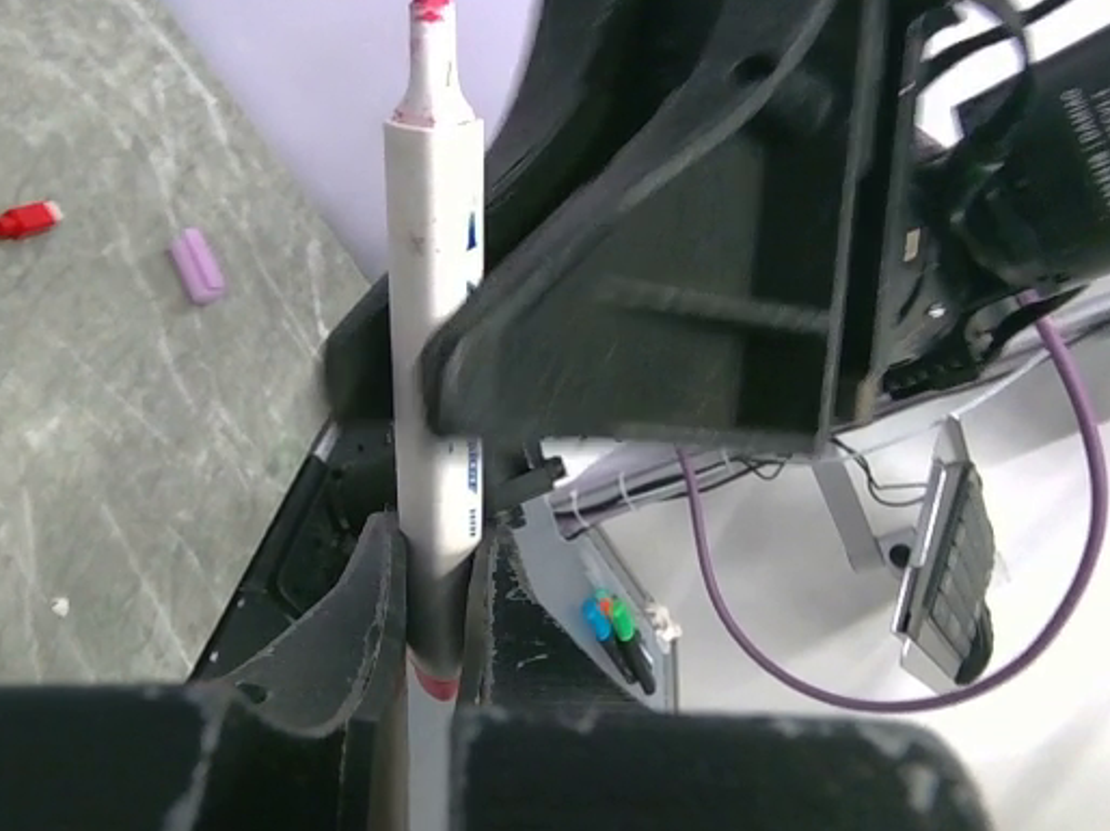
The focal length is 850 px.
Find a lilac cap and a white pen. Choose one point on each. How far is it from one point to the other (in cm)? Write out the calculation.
Lilac cap: pixel (193, 255), depth ≈ 52.0 cm
White pen: pixel (432, 137), depth ≈ 10.0 cm
Offset across the image ≈ 19.2 cm
Depth offset = 52.0 - 10.0 = 42.0 cm
Distance = sqrt(offset across the image^2 + depth offset^2) = sqrt(19.2^2 + 42.0^2) = 46.2 cm
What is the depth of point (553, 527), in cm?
85.7
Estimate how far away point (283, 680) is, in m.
0.081
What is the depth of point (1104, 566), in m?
0.986
